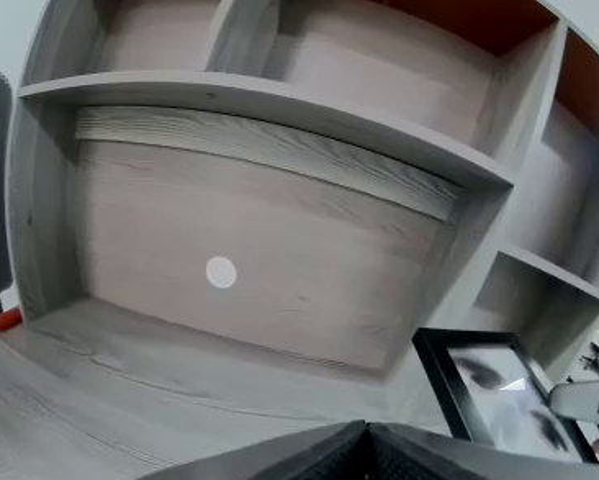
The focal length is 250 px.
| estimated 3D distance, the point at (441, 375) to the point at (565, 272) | 23.5 cm. |
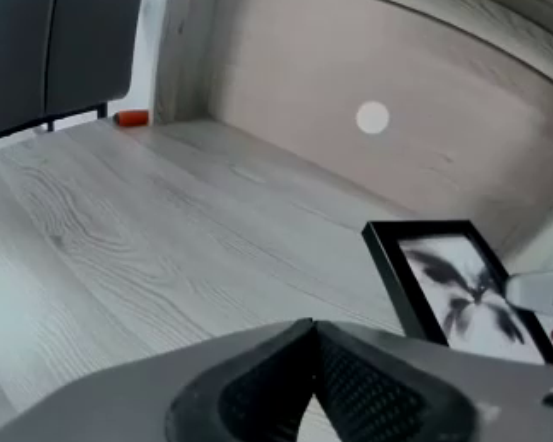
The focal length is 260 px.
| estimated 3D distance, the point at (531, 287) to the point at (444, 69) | 30.0 cm. |
